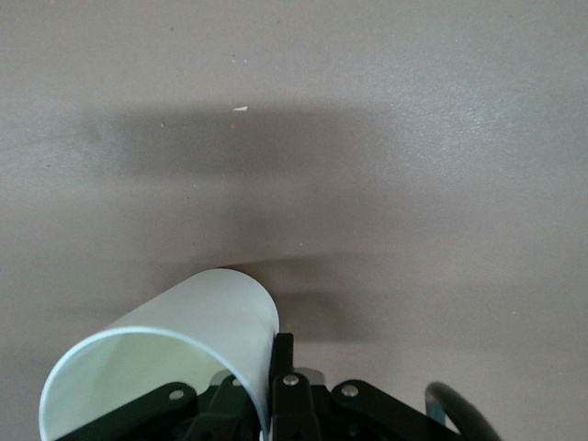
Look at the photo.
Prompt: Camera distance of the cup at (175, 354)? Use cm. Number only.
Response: 17.7

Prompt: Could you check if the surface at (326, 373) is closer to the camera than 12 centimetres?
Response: No.

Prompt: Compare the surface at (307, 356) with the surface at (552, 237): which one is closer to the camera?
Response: surface at (552, 237)

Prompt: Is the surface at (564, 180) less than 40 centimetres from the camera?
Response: Yes.

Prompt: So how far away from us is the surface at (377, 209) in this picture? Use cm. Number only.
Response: 16.8

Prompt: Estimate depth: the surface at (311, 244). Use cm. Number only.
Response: 17.5

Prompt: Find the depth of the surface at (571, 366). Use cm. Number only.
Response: 17.5

